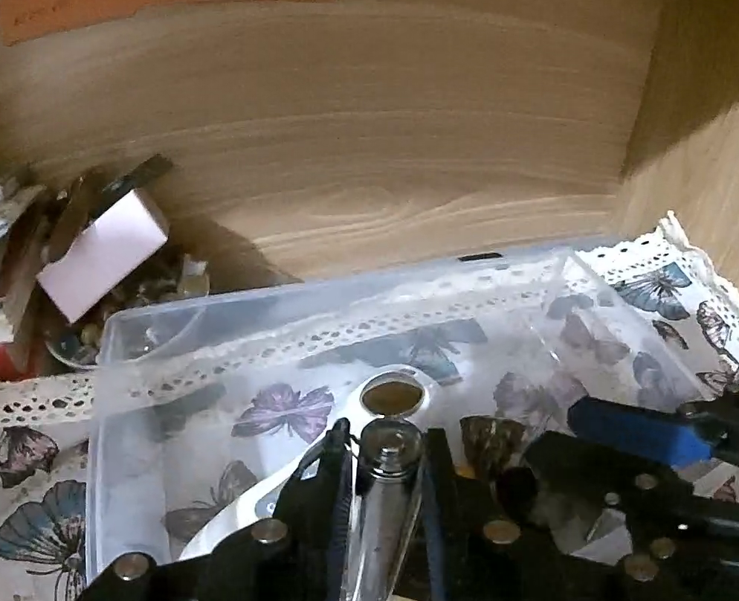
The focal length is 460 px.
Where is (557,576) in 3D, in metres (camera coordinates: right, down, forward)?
(0.031, 0.045, 0.061)

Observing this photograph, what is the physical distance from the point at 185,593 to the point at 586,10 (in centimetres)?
43.0

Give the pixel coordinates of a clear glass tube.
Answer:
(385, 511)

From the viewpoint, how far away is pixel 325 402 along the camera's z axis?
9.85 inches

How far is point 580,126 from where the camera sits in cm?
37.1

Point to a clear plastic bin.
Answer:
[314,310]

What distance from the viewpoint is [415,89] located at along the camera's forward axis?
301 millimetres

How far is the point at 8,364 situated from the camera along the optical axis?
0.175m

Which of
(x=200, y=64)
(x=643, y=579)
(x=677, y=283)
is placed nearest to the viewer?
(x=643, y=579)

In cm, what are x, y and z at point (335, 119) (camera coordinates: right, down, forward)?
(-2.4, -12.3, 29.3)

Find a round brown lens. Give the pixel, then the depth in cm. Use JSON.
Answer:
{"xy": [389, 396], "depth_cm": 20.9}

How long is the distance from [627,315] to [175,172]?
282 mm

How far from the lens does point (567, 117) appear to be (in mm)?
360

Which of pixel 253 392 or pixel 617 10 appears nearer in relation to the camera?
pixel 253 392

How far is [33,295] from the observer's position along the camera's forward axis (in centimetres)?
19.9

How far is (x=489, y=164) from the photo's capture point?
1.196 feet

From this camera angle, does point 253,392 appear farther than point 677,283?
No

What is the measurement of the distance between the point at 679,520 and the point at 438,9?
12.38 inches

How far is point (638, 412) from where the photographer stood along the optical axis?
14.2cm

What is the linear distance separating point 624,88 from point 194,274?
1.332 ft
